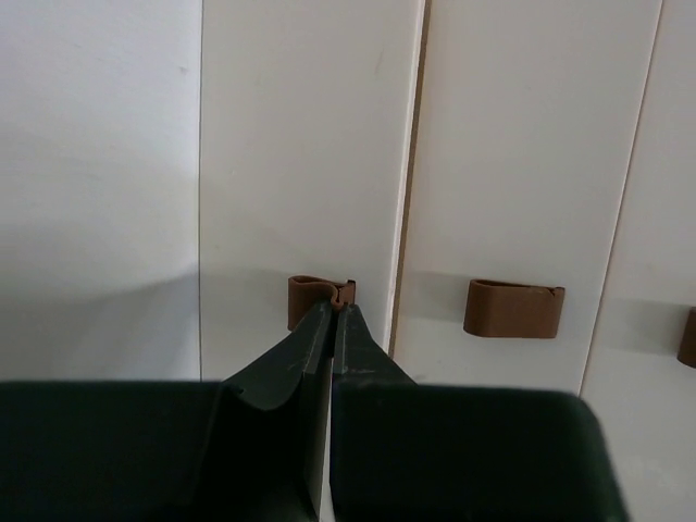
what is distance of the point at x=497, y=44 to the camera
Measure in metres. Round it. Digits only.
0.15
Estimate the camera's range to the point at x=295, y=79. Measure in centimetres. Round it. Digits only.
15
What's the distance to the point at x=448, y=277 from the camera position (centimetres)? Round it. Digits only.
17
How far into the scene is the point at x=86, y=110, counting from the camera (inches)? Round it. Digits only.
4
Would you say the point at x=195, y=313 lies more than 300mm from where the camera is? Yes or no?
No
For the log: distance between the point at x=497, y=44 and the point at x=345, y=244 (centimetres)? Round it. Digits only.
9
